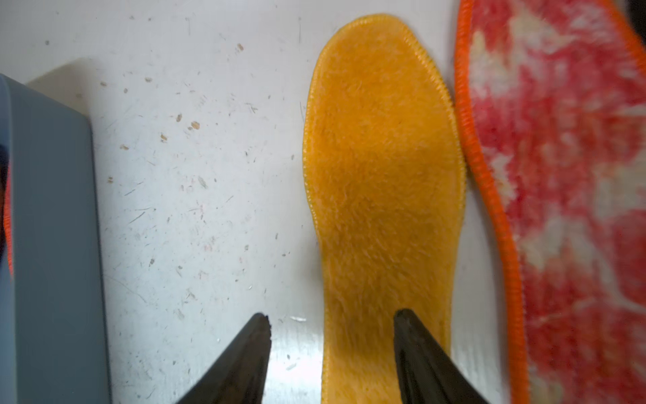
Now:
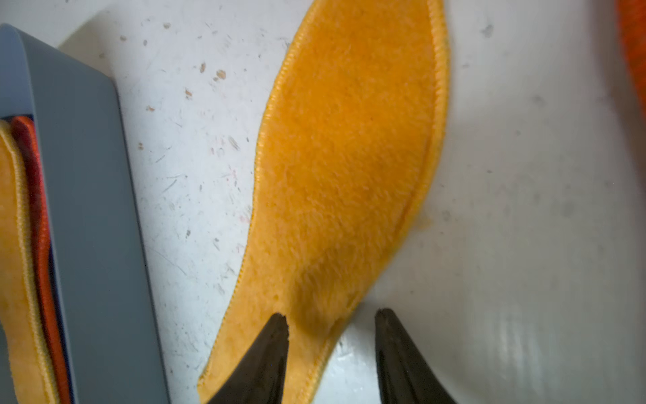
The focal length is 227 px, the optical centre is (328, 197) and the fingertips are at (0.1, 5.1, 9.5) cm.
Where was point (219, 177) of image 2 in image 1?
[187, 211]
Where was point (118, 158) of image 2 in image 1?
[86, 190]
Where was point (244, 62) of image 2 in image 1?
[216, 117]
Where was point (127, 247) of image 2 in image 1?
[85, 276]
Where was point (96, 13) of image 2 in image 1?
[77, 58]
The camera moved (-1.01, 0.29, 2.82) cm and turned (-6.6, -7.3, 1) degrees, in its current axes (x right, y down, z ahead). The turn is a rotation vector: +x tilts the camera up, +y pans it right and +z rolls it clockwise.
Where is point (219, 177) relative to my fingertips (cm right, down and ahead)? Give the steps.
In image 1: (187, 211)
Lens distortion: small, but non-square pixels can throw off triangulation
Depth ~ 12.7 cm
Right of the camera = (x - centre x) * depth / focal length = (219 - 328) * 12.7 / 227 = -6.1 cm
Down from the camera = (y - centre y) * depth / focal length = (177 - 197) * 12.7 / 227 = -1.1 cm
From the fingertips = (right, down, depth) - fingertips = (-6.1, -1.1, 12.7) - (0.1, 5.1, 9.5) = (-6.2, -6.2, 3.2) cm
If I closed now, would that point be between the fingertips? no
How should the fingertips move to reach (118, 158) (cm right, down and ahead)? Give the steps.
In image 1: (86, 190)
Lens distortion: small
With the camera's turn undone = (86, 190) rotated by (6.6, 7.3, -1) degrees = (139, 169)
Parallax in x = 139 - 118 = 21 px
Pixels from centre = 139 - 328 = -189 px
Depth = (focal length * move right - pixels from centre * move ahead) / parallax = (227 * (-1.01) - (-189) * 2.82) / 21 = (-229.27 - (-532.98)) / 21 = 303.71 / 21 = 14.5 cm
Right of the camera = (x - centre x) * depth / focal length = (118 - 328) * 14.5 / 227 = -13.4 cm
Down from the camera = (y - centre y) * depth / focal length = (158 - 197) * 14.5 / 227 = -2.5 cm
From the fingertips = (right, down, depth) - fingertips = (-13.4, -2.5, 14.5) - (0.1, 5.1, 9.5) = (-13.5, -7.6, 5.0) cm
If I closed now, would that point be between the fingertips? no
